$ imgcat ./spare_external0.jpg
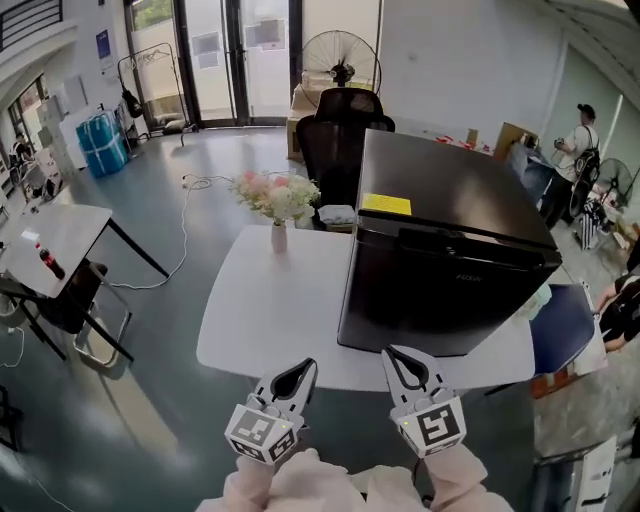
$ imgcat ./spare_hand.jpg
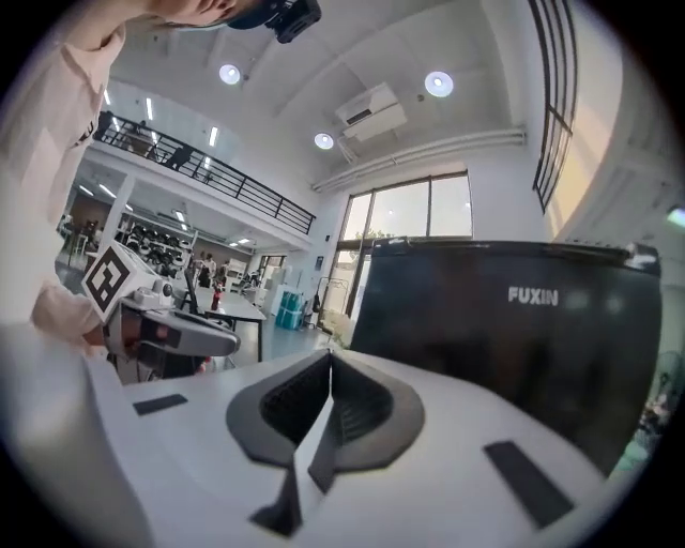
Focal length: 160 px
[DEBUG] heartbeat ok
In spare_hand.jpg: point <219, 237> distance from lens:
613 cm
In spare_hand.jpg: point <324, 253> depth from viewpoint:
504 cm
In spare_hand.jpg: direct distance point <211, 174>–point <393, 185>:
529 cm
